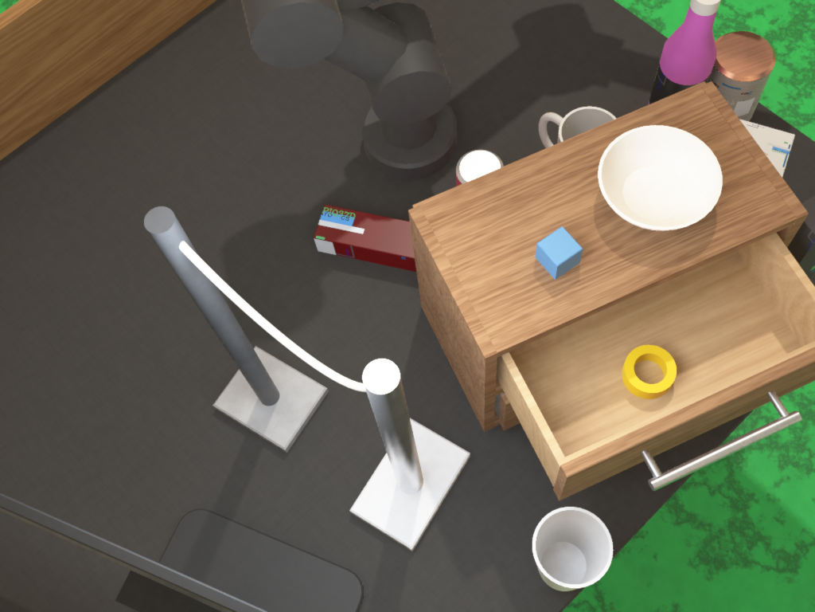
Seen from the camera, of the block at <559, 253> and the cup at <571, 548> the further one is the cup.
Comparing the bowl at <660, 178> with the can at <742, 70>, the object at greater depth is the can.
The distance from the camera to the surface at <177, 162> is 1239 millimeters.
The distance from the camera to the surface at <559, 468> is 834 millimeters.
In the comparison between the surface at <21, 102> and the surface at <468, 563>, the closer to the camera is the surface at <468, 563>.
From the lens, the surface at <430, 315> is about 1080 millimeters away.
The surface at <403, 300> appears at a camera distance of 1135 millimeters.
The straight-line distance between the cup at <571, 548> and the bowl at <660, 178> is 394 millimeters.
